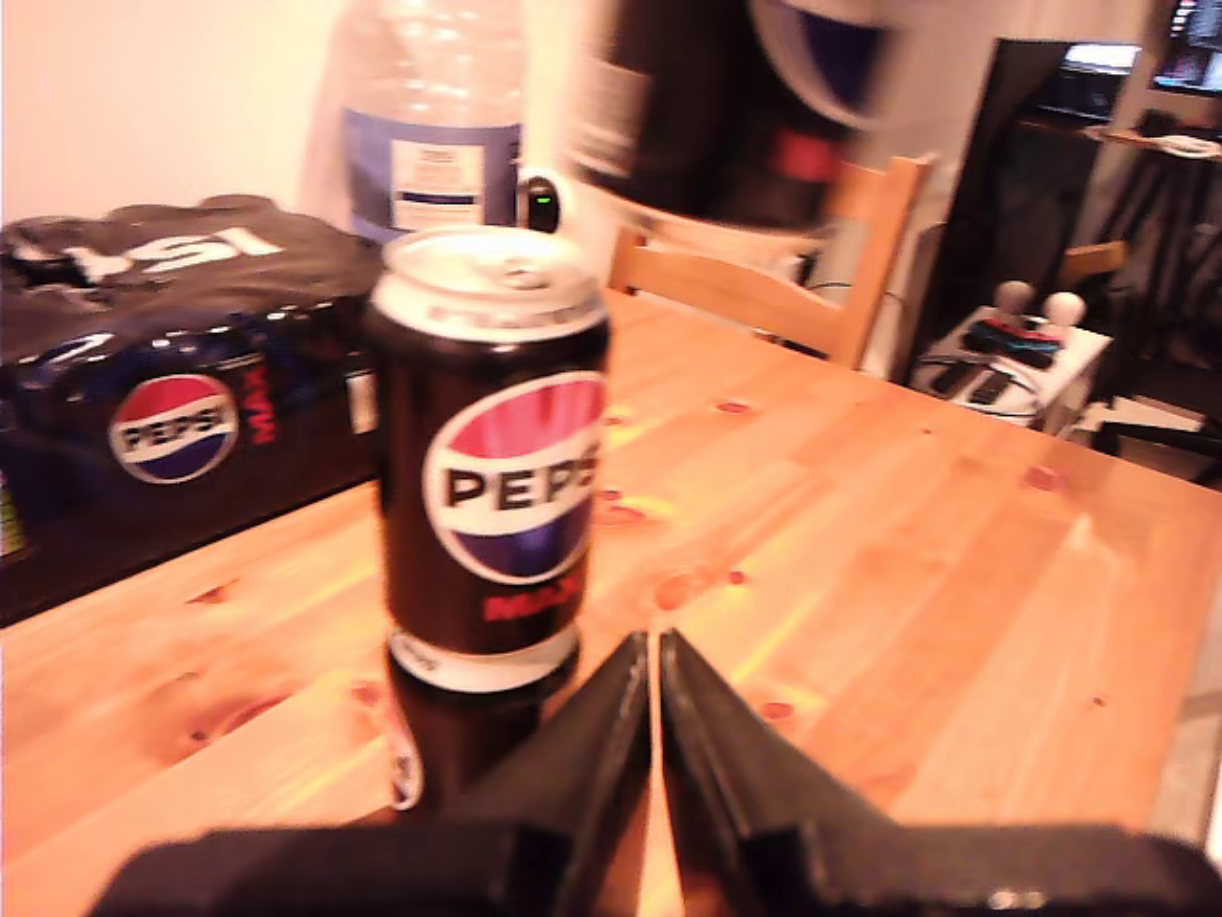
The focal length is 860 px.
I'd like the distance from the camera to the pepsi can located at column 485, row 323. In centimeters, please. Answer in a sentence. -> The distance from the camera to the pepsi can located at column 485, row 323 is 20.2 cm.
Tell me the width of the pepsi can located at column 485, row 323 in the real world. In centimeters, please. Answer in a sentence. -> A gripper closing on the pepsi can located at column 485, row 323 needs an opening of about 5.9 cm.
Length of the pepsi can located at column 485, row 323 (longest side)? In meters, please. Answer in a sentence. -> The longest side of the pepsi can located at column 485, row 323 is approximately 0.135 m.
